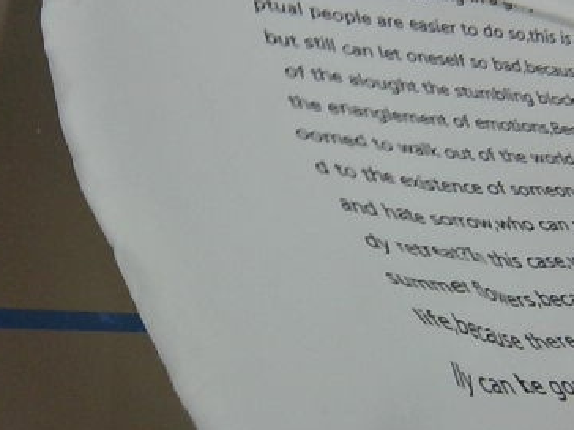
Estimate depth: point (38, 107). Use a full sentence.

In this image, the depth of point (38, 107) is roughly 14.8 inches.

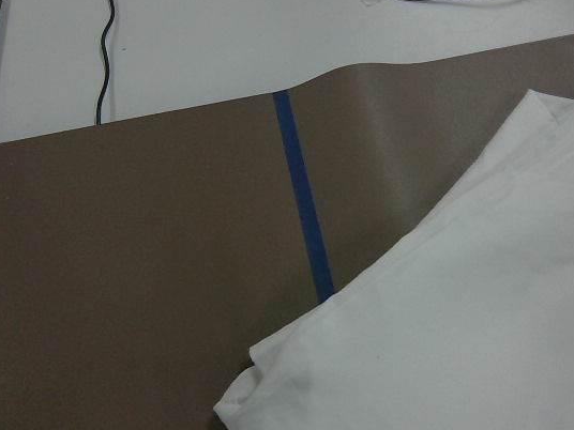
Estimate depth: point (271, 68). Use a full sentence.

In this image, the depth of point (271, 68) is roughly 19.0 inches.

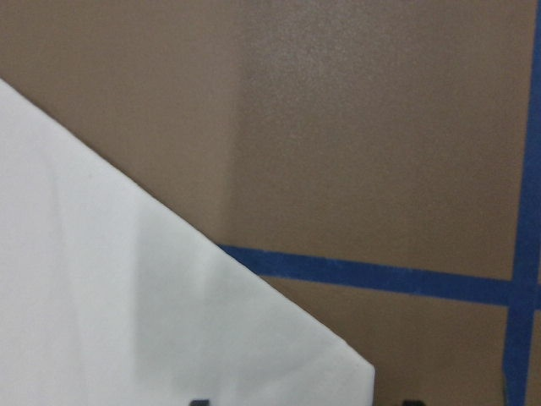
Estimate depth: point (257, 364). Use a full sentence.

In this image, the depth of point (257, 364) is roughly 6.1 inches.

